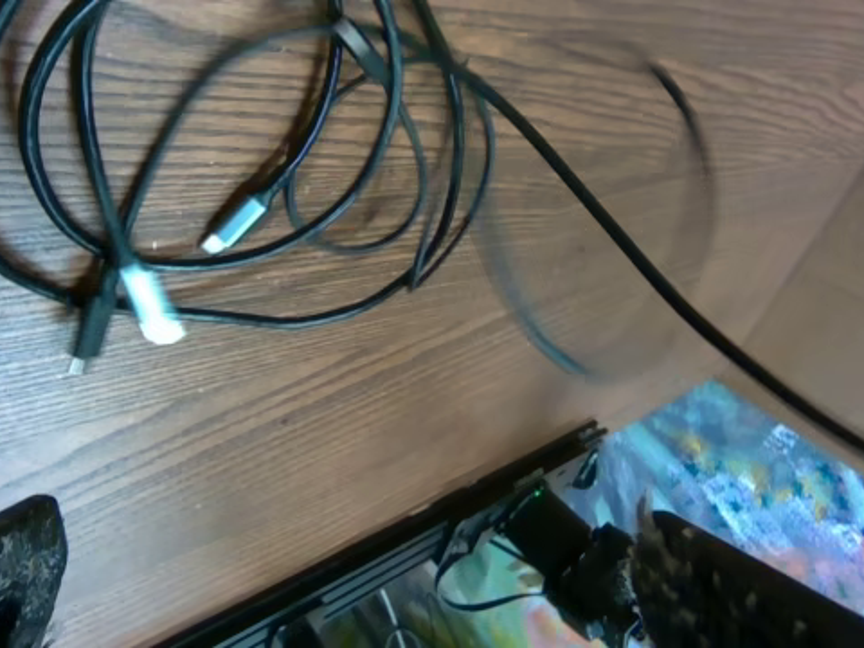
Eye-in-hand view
Tell me whether the metal-tipped plug @ (x=161, y=324) is left or right of the end effector. left
After going 9.9 inches forward, am I still short of the metal-tipped plug @ (x=161, y=324)? no
